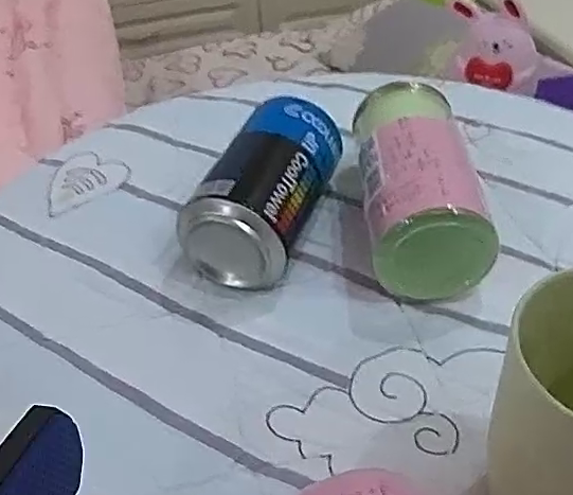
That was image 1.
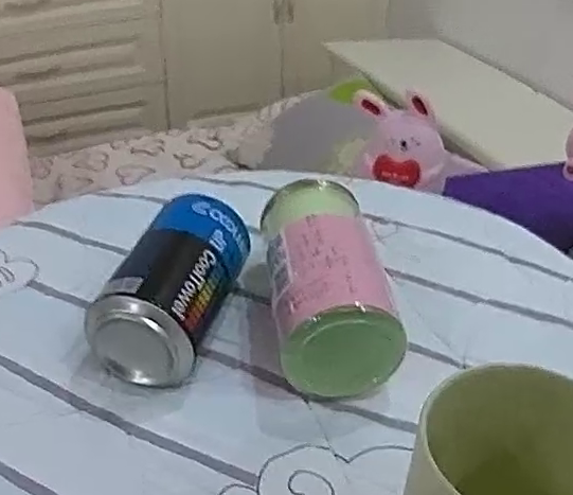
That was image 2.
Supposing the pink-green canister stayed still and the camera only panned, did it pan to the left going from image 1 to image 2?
no
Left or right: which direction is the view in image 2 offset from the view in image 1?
right
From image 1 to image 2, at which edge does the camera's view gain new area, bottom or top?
top
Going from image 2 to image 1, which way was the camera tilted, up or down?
down
